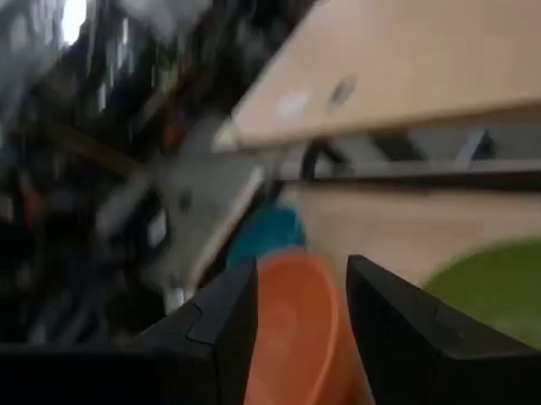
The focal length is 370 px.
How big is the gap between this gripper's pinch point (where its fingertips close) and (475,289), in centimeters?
23.7

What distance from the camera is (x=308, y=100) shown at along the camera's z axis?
33.14 inches

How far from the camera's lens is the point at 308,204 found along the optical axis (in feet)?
2.142

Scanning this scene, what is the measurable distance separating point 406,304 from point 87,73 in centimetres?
439.7

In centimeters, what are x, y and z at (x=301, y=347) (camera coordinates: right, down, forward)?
(3.5, 16.5, 41.7)

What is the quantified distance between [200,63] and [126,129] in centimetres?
113.1

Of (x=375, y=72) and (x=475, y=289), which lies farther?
(x=375, y=72)

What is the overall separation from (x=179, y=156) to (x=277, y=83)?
337.6 cm

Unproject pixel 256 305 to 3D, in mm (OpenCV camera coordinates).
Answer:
(-4, 26, 93)

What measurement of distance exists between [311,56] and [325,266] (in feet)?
2.632

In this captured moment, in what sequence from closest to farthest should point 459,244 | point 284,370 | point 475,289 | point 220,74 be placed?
point 475,289 → point 459,244 → point 284,370 → point 220,74

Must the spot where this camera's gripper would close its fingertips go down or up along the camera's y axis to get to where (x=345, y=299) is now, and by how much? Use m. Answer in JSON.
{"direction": "down", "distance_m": 0.068}

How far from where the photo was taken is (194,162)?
12.797ft

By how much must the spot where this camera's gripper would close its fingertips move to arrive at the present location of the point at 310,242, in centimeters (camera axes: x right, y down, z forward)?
(5.3, 4.4, 47.0)

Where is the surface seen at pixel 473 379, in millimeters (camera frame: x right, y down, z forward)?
(29, 25, 51)

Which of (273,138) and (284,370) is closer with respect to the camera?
(284,370)

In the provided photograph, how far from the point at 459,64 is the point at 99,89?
4055 millimetres

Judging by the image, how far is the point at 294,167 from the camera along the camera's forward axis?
0.736m

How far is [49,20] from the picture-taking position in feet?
11.623

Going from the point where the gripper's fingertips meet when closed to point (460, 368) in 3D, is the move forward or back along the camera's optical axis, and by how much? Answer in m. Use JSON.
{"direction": "back", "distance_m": 0.055}

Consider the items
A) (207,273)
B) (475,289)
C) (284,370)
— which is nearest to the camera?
(475,289)

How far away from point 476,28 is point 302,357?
1.674ft

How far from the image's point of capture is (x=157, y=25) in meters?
3.993

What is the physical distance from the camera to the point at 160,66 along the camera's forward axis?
4045 mm

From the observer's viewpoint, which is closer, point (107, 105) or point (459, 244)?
point (459, 244)

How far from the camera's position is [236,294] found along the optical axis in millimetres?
76

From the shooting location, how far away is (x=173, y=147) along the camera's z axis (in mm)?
4219
